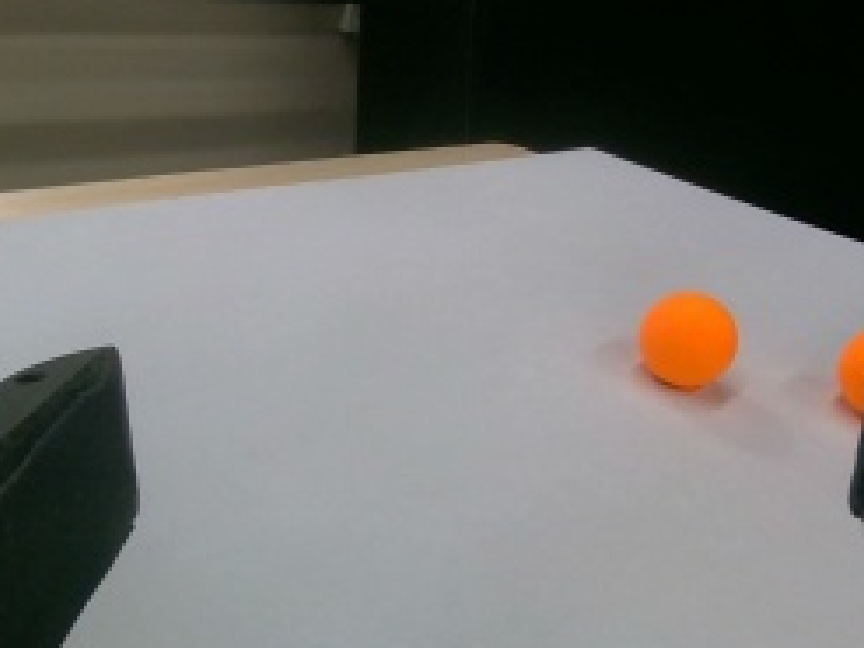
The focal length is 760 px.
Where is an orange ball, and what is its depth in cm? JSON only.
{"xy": [687, 334], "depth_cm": 30.6}
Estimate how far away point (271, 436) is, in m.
0.26
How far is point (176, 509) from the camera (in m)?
0.22
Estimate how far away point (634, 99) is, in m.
1.10
